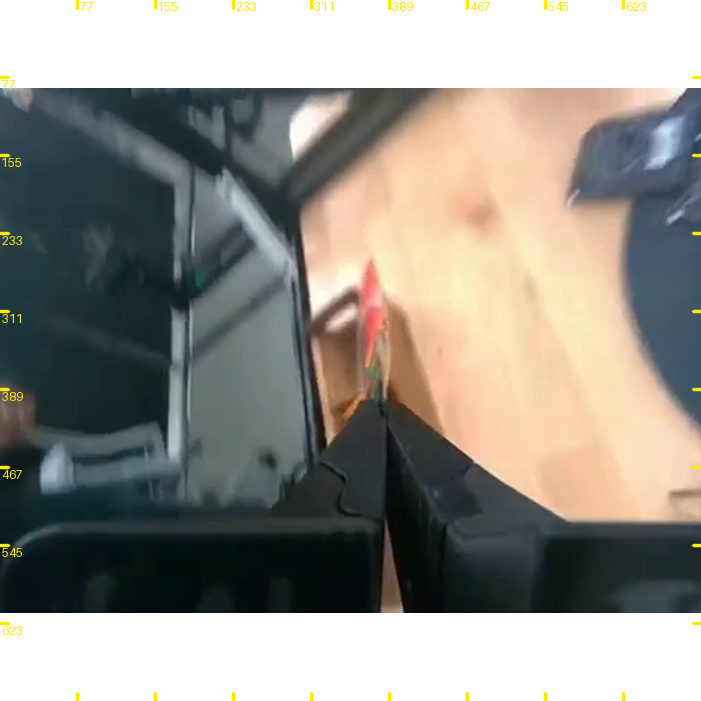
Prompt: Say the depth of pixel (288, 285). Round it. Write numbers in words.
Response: Fifty-nine centimetres

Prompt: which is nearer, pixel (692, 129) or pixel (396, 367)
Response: Pixel (692, 129)

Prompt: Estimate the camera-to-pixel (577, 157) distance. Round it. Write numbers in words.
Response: Thirty-seven centimetres

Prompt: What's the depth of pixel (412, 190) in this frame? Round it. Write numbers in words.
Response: Forty-nine centimetres

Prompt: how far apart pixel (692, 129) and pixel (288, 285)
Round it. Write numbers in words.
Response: Forty-one centimetres

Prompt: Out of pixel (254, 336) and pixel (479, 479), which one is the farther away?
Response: Pixel (254, 336)

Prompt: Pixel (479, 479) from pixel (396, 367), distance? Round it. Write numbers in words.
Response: Thirty-six centimetres

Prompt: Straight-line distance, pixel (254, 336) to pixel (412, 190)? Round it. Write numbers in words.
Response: Twenty-six centimetres

